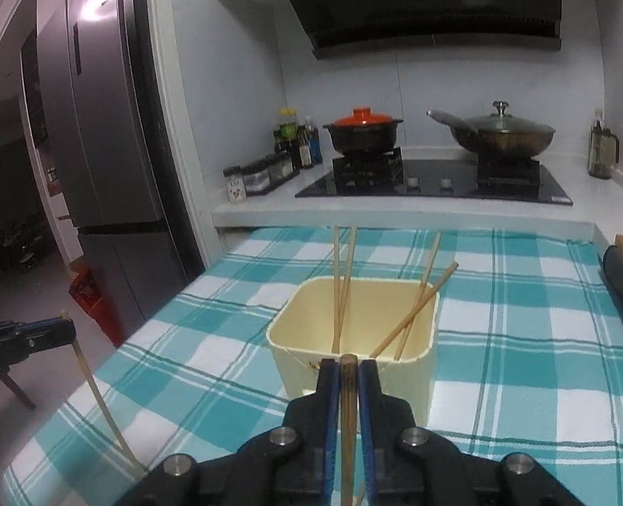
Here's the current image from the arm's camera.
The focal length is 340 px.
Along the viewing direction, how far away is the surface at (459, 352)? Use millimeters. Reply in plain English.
That's 409 millimetres.

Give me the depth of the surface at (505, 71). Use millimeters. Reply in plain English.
It's 933 millimetres away.

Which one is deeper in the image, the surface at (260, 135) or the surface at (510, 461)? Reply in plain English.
The surface at (260, 135).

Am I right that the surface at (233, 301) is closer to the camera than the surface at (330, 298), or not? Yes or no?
No

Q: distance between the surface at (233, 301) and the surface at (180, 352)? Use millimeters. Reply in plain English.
Estimated: 150 millimetres.

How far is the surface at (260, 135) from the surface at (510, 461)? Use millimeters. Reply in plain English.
That's roughly 1266 millimetres.

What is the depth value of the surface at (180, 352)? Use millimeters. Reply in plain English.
Roughly 522 millimetres.

